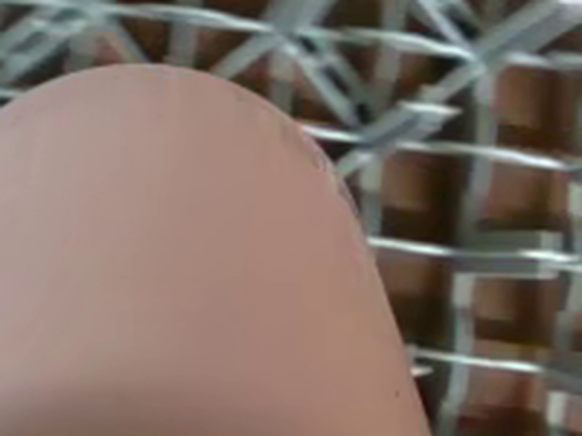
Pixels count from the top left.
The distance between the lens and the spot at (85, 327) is 7.5 cm.
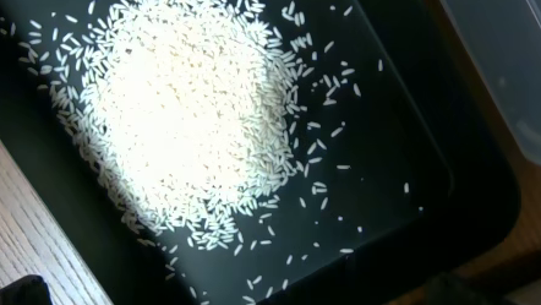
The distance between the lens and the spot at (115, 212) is 21.1 cm.
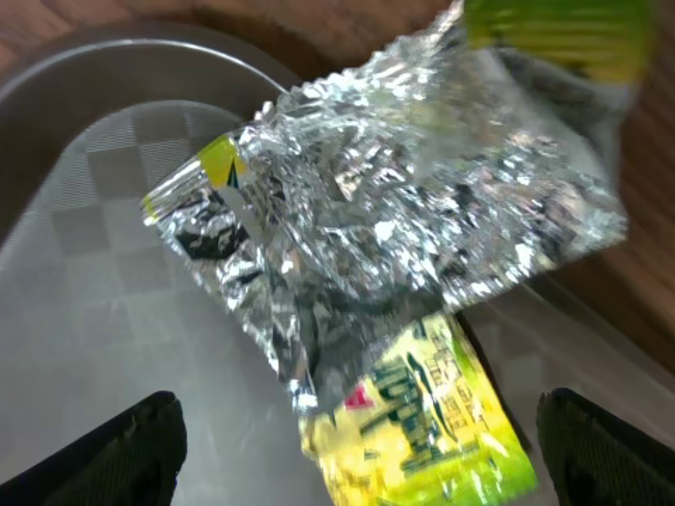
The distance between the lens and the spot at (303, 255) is 9.5 cm.
